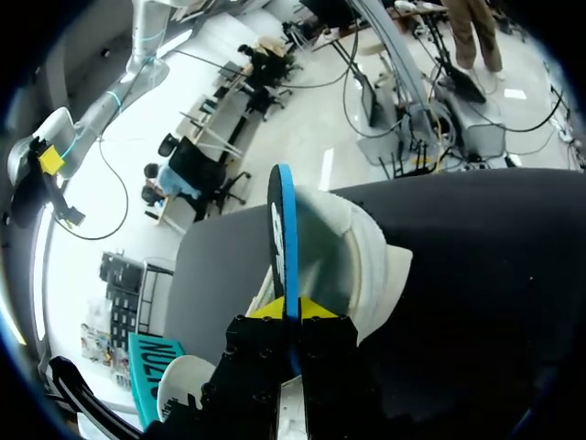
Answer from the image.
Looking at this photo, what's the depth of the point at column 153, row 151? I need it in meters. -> About 2.265 m
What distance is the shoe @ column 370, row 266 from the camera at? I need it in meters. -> About 0.107 m
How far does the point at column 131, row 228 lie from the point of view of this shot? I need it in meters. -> About 2.028 m
